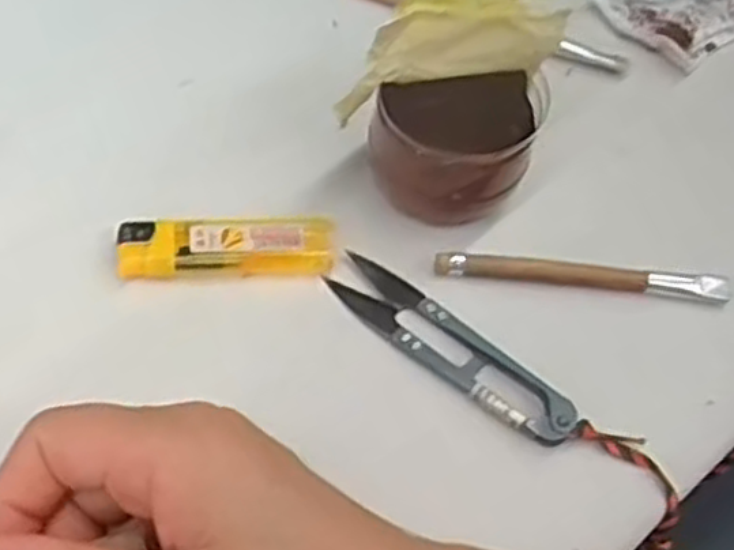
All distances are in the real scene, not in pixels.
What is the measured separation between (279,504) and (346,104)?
0.173m

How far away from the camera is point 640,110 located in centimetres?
42.9

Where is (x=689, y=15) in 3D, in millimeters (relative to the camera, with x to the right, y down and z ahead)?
(146, -117, 460)

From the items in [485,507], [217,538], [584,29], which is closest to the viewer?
[217,538]

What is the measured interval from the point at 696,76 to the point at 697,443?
0.578 ft

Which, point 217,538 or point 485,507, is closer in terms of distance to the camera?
point 217,538

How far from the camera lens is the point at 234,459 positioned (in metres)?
0.228

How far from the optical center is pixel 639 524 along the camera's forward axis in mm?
326

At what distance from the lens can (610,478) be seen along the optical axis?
1.089 feet

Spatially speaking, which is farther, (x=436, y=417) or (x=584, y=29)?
(x=584, y=29)

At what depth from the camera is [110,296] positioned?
13.76 inches

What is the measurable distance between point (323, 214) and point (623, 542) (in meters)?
0.162

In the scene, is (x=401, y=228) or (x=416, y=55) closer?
(x=416, y=55)

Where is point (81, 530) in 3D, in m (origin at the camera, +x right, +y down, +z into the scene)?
(-0.077, 0.068, 0.251)

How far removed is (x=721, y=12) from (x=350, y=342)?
251 mm

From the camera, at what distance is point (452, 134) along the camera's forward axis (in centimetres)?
39.0

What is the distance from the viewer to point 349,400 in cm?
33.8

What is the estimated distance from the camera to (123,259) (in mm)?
347

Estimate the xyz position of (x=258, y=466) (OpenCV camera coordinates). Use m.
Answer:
(-0.026, 0.047, 0.231)

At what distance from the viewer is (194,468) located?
22.3cm

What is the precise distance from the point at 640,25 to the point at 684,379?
7.06 inches

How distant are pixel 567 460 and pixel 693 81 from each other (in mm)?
197

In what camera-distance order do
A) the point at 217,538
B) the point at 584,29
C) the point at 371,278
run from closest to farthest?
the point at 217,538 → the point at 371,278 → the point at 584,29
